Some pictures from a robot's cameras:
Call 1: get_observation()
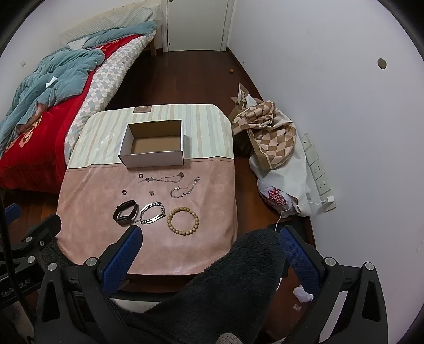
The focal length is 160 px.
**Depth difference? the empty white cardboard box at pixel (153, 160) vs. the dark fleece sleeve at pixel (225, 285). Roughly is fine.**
Approximately 165 millimeters

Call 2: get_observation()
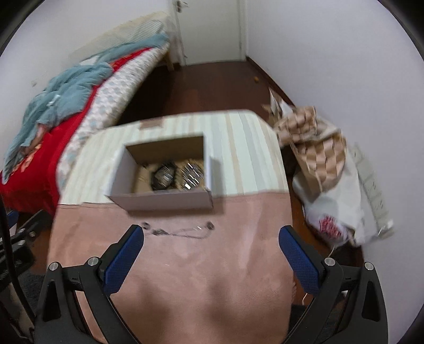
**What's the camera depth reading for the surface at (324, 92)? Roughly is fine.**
Approximately 660 millimeters

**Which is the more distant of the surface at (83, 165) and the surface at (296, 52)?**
The surface at (296, 52)

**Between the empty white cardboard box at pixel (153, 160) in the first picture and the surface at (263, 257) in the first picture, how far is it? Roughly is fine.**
Approximately 368 millimeters

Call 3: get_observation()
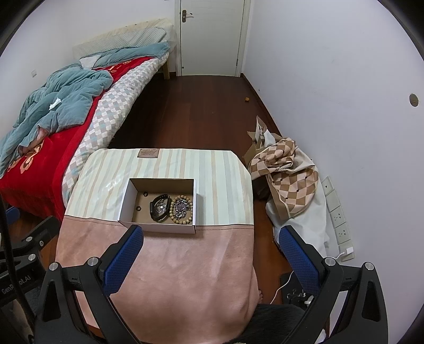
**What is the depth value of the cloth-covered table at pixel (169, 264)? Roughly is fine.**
Approximately 343 millimeters

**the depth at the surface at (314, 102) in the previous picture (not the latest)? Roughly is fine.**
Approximately 788 millimeters

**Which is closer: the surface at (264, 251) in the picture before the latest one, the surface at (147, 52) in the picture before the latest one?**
The surface at (264, 251) in the picture before the latest one

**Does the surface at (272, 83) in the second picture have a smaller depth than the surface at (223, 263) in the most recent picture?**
No

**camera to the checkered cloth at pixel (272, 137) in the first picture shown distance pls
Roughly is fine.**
Approximately 862 millimeters

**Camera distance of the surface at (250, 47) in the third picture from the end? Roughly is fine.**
Approximately 1250 millimeters

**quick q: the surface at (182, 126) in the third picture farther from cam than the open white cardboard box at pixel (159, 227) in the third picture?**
Yes

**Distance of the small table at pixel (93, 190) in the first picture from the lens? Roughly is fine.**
Approximately 405 millimeters

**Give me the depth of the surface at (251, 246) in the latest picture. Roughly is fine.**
Approximately 382 millimeters

